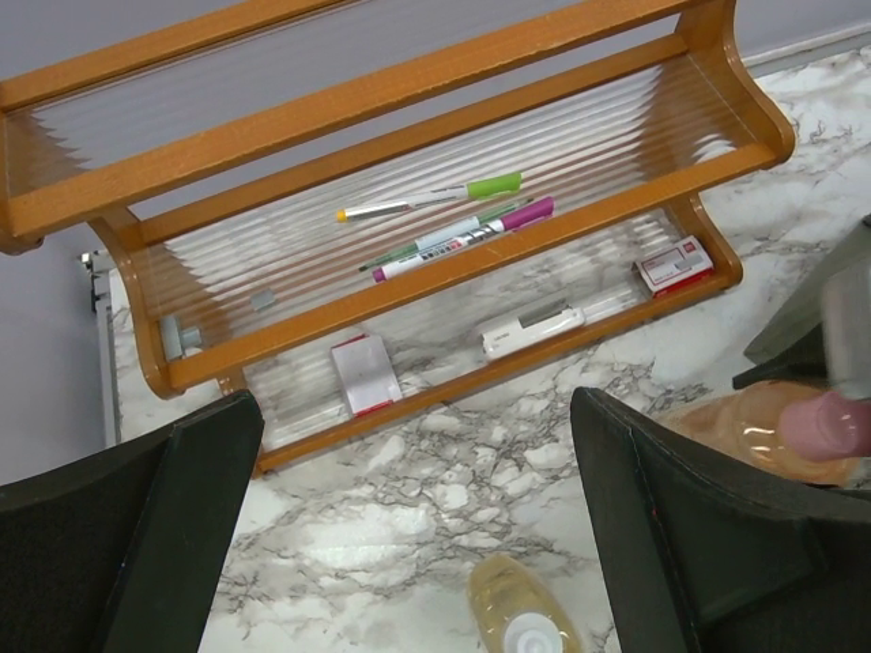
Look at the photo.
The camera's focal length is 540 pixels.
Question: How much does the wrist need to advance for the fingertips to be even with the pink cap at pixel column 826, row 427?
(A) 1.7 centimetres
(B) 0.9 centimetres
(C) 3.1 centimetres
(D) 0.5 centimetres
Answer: C

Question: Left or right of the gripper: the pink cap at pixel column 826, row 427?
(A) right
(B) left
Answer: A

